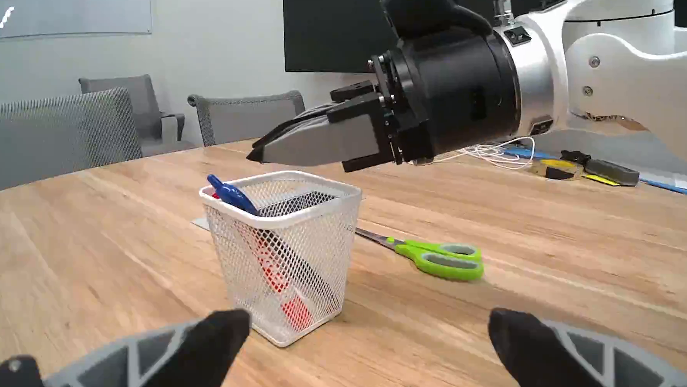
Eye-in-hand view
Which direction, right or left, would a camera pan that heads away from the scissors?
left
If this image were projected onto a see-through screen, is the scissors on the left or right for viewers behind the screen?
left
